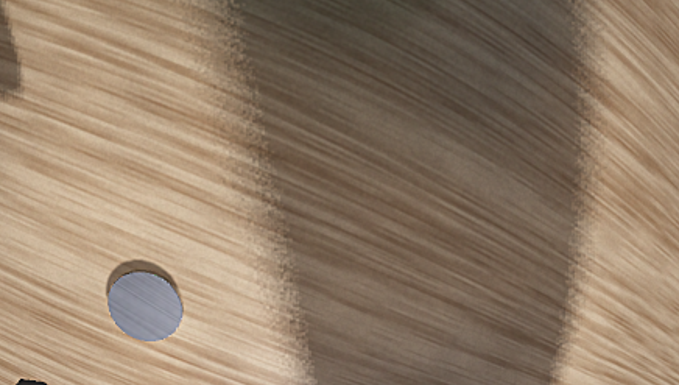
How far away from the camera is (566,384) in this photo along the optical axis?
0.494ft

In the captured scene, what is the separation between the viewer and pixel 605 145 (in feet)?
0.42

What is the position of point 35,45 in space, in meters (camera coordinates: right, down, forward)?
(-0.081, -0.043, 0.102)

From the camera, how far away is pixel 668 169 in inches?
5.29

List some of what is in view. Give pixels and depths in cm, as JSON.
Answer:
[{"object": "coin", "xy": [145, 306], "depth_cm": 12.1}]

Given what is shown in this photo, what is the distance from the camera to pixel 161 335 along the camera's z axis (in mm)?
124

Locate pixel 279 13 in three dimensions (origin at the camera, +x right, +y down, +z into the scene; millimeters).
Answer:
(-14, -46, 110)

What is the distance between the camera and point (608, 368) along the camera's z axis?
0.15 m

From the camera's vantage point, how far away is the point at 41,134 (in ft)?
0.35

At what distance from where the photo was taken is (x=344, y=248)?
0.13 meters

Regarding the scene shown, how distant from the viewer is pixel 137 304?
0.397ft
